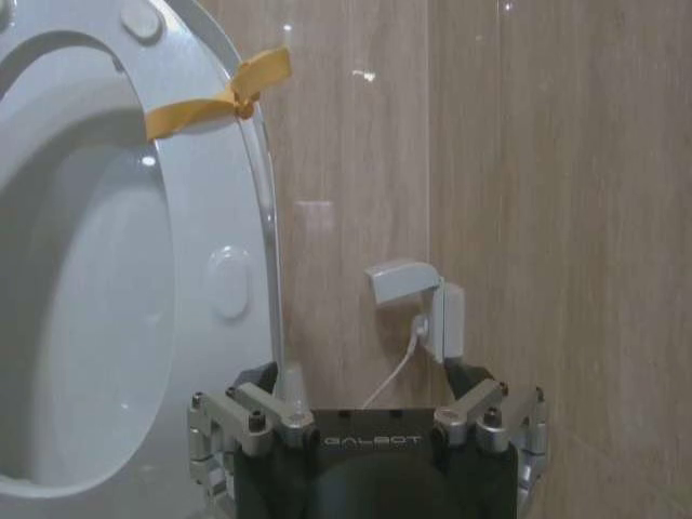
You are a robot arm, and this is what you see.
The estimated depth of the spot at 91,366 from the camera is 351 mm.
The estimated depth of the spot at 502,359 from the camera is 468 mm.
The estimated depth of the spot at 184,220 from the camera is 284 mm.
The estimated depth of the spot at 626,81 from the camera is 279 mm.
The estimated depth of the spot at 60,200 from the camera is 363 mm.
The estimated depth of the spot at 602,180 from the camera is 304 mm.
